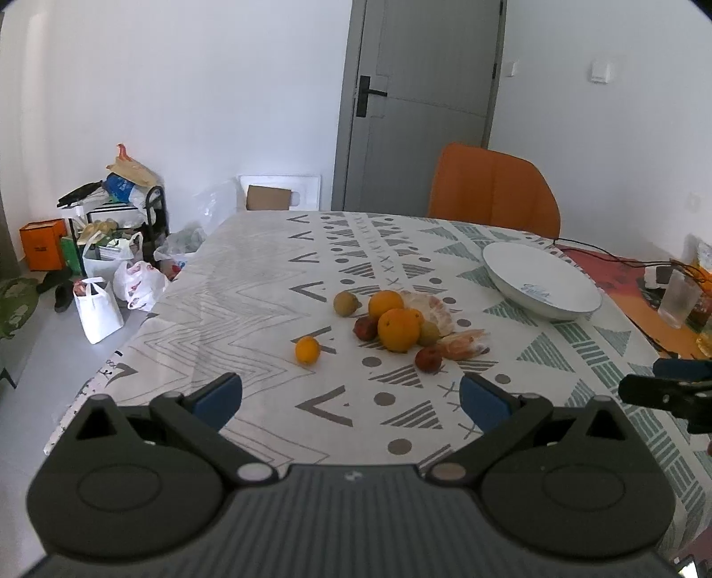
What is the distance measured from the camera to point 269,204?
1737mm

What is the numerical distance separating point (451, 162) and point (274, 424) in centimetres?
85.9

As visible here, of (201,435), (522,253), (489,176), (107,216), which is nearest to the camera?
(201,435)

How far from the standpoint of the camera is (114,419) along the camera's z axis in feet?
0.22

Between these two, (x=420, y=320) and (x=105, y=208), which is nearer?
(x=420, y=320)

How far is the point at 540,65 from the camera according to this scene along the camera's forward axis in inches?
44.17

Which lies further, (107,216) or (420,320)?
(107,216)

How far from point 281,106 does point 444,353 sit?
166.7cm

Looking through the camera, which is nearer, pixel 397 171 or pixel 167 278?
pixel 167 278

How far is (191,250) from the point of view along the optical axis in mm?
1614

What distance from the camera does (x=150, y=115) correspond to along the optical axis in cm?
139.5

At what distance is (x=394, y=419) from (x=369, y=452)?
39mm

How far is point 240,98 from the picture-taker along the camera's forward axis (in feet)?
4.77

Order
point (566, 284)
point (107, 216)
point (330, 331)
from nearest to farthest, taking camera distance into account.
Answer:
1. point (330, 331)
2. point (566, 284)
3. point (107, 216)

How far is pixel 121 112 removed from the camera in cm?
133.5

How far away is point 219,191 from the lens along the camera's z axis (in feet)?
5.10

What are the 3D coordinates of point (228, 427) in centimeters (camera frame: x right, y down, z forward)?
(-9.5, 9.9, 22.6)

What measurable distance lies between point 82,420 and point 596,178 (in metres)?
1.42

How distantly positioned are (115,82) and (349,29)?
135.8 cm

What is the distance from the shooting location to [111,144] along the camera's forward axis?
4.666 feet

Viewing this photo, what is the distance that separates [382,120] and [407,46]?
466 mm

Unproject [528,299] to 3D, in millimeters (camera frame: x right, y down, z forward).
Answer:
(222, 3, 380)

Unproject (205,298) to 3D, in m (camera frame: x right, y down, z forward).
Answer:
(-0.174, 0.001, 0.363)
